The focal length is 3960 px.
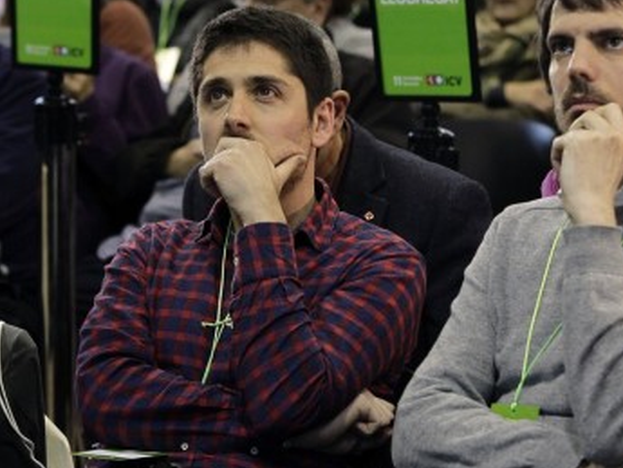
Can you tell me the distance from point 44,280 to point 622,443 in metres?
4.40

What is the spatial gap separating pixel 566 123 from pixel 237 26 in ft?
2.84

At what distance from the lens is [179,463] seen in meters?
6.74

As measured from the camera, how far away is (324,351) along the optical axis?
657 cm

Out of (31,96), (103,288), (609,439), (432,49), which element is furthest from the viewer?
(31,96)

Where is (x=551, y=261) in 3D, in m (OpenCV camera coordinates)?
(0.39, 0.04, 6.51)

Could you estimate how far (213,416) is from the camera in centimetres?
670

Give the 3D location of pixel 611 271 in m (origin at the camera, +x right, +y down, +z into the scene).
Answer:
(0.45, 0.06, 5.98)

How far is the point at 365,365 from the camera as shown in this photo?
6.67 m

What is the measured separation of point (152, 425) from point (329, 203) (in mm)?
635

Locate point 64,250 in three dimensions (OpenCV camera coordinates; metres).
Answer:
(-0.62, 0.04, 9.97)

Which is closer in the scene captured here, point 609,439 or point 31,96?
point 609,439

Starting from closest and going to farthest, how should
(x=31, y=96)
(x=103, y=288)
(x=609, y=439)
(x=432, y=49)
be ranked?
(x=609, y=439), (x=103, y=288), (x=432, y=49), (x=31, y=96)

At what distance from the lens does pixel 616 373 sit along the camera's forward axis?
233 inches

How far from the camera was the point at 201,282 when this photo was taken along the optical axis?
696 centimetres

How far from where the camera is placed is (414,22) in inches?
343

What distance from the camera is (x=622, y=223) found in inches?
252

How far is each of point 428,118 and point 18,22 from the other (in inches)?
58.3

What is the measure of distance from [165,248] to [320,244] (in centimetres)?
33

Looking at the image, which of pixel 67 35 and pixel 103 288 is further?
pixel 67 35

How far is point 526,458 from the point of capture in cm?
624

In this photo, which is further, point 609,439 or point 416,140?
point 416,140

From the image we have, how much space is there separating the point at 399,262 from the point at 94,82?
508cm
